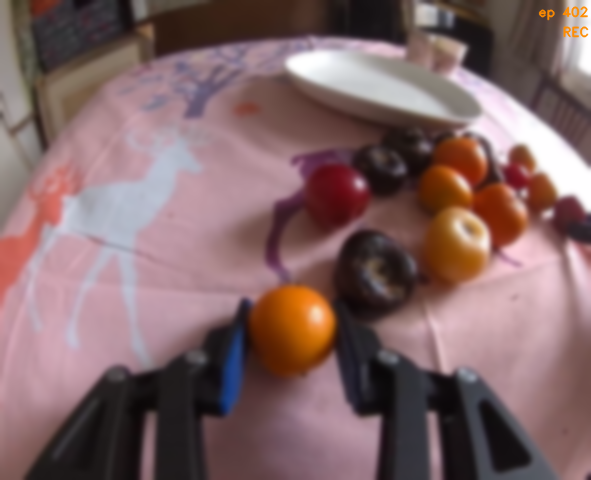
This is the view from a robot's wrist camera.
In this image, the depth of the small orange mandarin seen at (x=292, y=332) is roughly 9.3 centimeters.
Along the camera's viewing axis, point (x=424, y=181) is 16.0 centimeters out.
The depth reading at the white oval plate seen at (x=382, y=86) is 31.5 centimeters.
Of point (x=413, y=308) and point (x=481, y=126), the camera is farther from point (x=481, y=126).
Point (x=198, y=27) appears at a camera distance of 83.4 centimeters.
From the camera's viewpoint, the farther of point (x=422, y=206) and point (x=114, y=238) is point (x=422, y=206).
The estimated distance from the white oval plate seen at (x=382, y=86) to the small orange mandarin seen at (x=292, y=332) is 35.4 centimeters.
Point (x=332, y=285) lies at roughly 13.8 centimeters from the camera.
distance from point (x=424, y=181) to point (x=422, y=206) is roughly 2.3 centimeters
